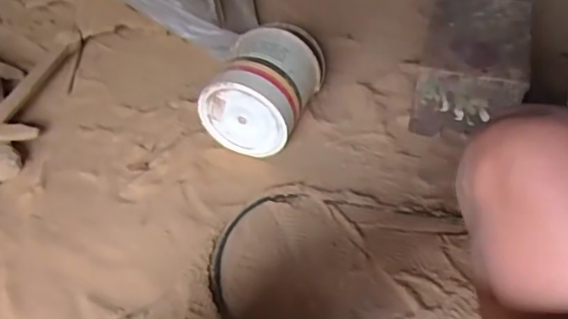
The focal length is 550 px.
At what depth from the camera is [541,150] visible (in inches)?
14.27

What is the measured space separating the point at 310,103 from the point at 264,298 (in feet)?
1.555

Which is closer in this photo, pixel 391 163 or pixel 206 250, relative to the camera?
pixel 206 250

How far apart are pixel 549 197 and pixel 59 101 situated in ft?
3.262

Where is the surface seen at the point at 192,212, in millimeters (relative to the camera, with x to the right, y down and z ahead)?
(-156, 91, 940)

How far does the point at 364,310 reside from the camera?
81.4 centimetres

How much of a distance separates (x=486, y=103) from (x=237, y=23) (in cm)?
56.5

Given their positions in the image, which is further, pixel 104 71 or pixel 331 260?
pixel 104 71

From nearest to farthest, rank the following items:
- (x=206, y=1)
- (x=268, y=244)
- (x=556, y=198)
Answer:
(x=556, y=198) → (x=268, y=244) → (x=206, y=1)

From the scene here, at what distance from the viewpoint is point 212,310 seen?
2.666ft

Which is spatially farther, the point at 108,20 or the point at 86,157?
the point at 108,20

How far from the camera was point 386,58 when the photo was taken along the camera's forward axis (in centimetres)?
126.4

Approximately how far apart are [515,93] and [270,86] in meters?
0.450

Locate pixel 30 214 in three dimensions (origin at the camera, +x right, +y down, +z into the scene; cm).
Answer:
(-42.5, 9.2, 92.0)

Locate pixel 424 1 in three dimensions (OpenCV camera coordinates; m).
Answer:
(0.356, -0.401, 1.391)

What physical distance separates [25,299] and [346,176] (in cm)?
56.9

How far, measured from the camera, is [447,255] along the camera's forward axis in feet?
2.954

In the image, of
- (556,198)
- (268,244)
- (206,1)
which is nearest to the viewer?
(556,198)

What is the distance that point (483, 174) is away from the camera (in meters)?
0.381

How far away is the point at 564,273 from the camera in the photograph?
35.0cm

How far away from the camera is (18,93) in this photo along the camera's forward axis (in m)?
1.080

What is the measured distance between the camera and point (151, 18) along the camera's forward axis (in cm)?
118.4

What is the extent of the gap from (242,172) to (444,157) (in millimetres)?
396
